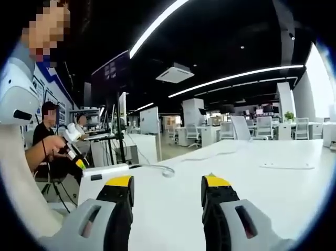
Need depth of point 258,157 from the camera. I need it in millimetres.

407 mm

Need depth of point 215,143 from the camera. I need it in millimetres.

881 mm

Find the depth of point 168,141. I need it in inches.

202.1 in

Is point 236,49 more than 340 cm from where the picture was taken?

No

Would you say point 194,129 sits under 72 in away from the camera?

No

